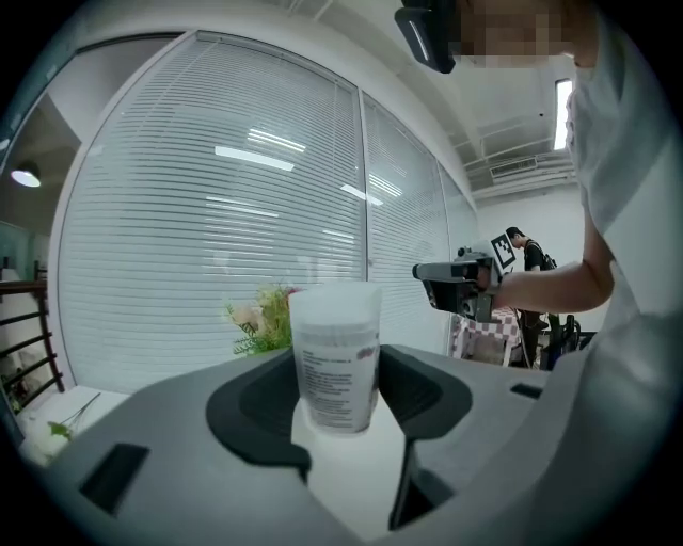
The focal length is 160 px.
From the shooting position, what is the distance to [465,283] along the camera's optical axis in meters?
0.24

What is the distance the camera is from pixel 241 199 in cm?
42.3

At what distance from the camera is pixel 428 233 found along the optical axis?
43.77 inches

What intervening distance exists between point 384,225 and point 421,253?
400 mm

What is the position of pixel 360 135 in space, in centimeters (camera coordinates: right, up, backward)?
(10.9, 76.7, -73.9)

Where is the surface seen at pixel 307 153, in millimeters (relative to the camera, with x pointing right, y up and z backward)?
(-133, 487, -560)

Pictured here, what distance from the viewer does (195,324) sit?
337 mm

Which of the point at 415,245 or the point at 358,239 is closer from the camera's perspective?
the point at 358,239

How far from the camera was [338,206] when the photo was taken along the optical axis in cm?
64.1

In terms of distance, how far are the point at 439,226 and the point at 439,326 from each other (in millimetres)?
873

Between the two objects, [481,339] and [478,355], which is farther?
[481,339]

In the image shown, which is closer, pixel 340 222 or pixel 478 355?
pixel 340 222

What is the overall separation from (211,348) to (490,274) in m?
0.66

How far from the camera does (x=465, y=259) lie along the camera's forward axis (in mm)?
247

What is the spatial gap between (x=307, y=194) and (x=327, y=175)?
0.14 meters

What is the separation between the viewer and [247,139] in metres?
0.42

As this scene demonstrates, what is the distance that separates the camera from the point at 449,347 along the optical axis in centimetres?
143.0
